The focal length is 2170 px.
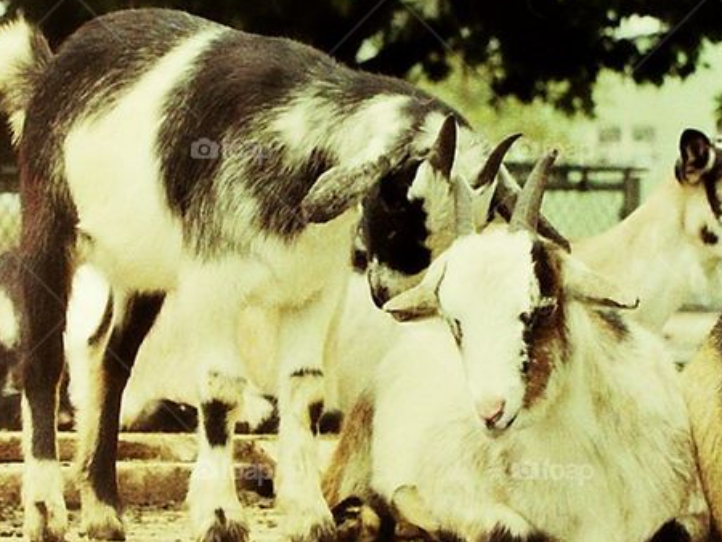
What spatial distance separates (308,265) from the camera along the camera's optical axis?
13.1ft

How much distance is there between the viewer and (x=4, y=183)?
433 inches

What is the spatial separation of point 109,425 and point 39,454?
0.17 metres

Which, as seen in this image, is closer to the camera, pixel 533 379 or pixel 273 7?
pixel 533 379

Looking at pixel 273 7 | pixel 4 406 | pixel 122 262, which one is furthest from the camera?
pixel 273 7

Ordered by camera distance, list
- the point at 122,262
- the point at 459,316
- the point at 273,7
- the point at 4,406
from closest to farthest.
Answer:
the point at 459,316 → the point at 122,262 → the point at 4,406 → the point at 273,7

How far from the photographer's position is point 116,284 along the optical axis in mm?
4376

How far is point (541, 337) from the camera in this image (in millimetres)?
3665

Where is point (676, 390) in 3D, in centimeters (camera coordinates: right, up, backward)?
(59, -22, -402)

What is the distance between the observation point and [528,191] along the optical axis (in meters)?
3.69

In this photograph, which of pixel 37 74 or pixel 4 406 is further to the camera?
pixel 4 406

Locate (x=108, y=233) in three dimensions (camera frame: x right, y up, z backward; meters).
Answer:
(-0.49, 0.07, -4.25)

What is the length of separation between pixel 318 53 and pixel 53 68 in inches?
22.5

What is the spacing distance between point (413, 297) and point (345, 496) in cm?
82

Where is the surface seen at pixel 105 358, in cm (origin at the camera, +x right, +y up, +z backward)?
(-52, -18, -447)

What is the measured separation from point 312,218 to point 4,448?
10.1 ft

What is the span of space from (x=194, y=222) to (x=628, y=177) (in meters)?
6.41

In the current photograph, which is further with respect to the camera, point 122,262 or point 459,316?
point 122,262

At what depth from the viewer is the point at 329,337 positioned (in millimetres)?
4115

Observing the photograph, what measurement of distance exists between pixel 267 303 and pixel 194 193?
0.25 meters

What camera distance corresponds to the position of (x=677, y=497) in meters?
3.89

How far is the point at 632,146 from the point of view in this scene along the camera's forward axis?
51.9 ft

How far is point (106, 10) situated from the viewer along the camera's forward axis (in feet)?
35.8
